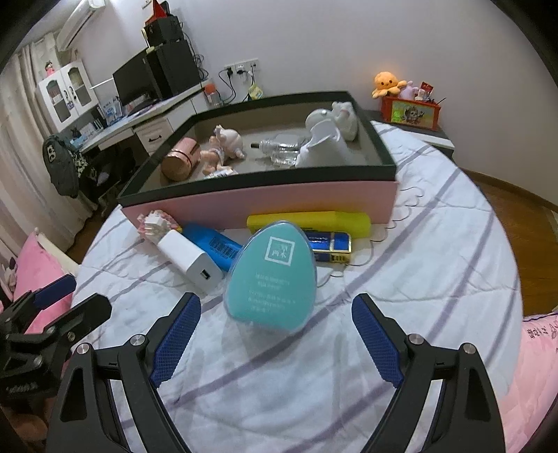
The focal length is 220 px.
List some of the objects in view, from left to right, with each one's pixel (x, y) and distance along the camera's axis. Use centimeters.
- rose gold cylinder: [178, 164], 25.6 cm
- white usb charger: [197, 266], 14.7 cm
- clear plastic bottle: [213, 98], 113.6 cm
- blue tube: [222, 250], 17.4 cm
- white animal figurine: [231, 142], 25.8 cm
- teal egg-shaped container: [271, 284], 11.8 cm
- clear plastic bottle: [284, 150], 23.6 cm
- white animal figurine: [317, 115], 23.8 cm
- white animal figurine: [346, 119], 23.5 cm
- yellow highlighter: [357, 224], 15.8 cm
- pink box: [369, 186], 14.5 cm
- orange octopus plush: [386, 83], 76.7 cm

